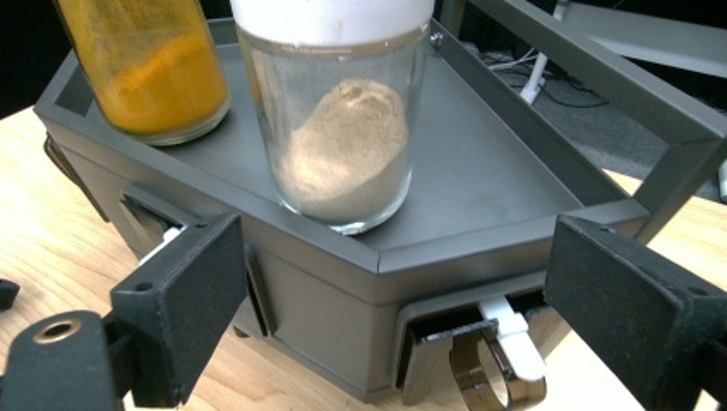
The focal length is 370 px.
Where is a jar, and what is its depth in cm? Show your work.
Position in the image: (139, 38)
Edge pixels: (88, 81), (210, 40)
Apparent span = sqrt((210 - 88)^2 + (81 - 40)^2) = 129 px
Real span ≈ 5.8 cm
Depth = focal length * real span / apparent span = 370 * 5.8 / 129 = 16.6 cm
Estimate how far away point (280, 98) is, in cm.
11.0
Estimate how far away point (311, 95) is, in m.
0.106
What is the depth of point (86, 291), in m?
0.238
